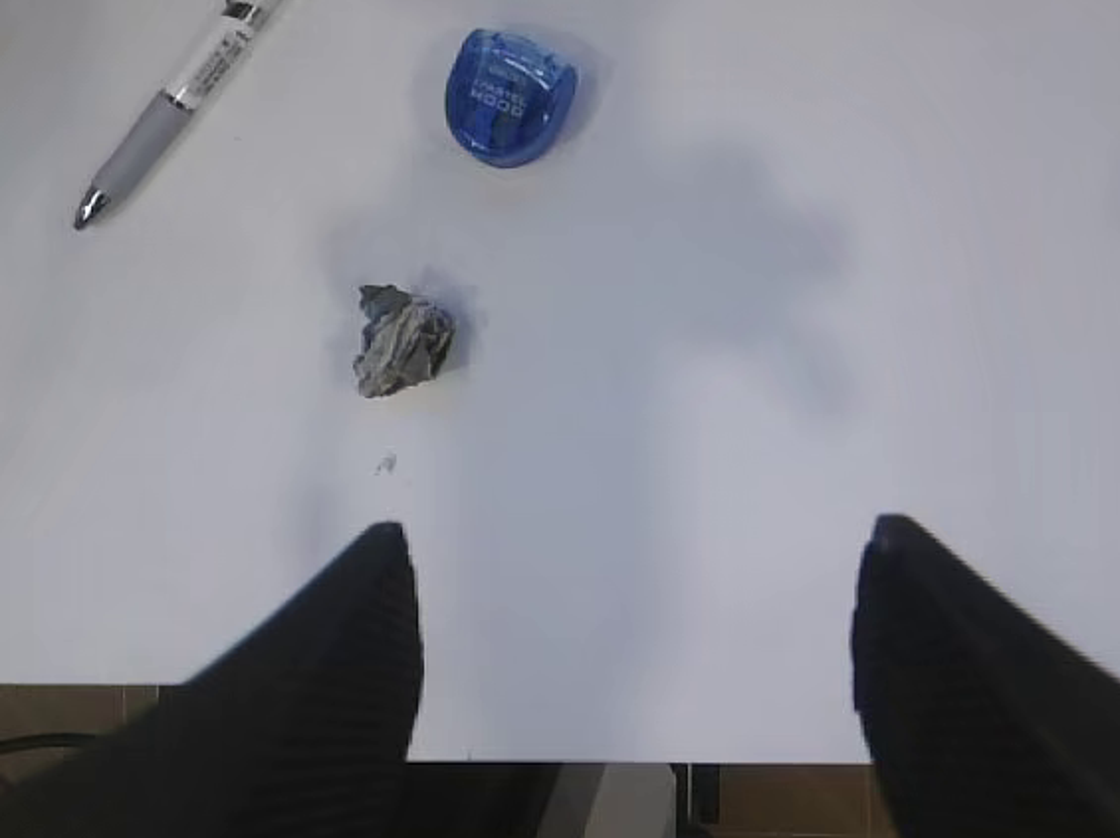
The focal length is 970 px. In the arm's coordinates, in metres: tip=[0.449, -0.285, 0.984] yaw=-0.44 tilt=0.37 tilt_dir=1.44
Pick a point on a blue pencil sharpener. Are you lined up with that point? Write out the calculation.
Blue pencil sharpener: at (508, 94)
Spot straight below the gripper: (687, 377)
Error right in the picture ≈ -0.055 m
Error up in the picture ≈ 0.089 m
Picture right, in the arm's axes = (cos(yaw), sin(yaw)) = (cos(-0.44), sin(-0.44)) = (0.905, -0.426)
Picture up, in the arm's axes = (-sin(yaw), cos(yaw)) = (0.426, 0.905)
Move = error right × picture right + error up × picture up = -0.055 × (0.905, -0.426) + 0.089 × (0.426, 0.905) = (-0.012, 0.104) m
New position = tip + move = (0.449, -0.285) + (-0.012, 0.104) = (0.437, -0.181) m
Distance to move = √((-0.012)² + 0.104²) = 0.105 m
Lined up (within 0.02 m)? 0.105 ≥ 0.02, so no
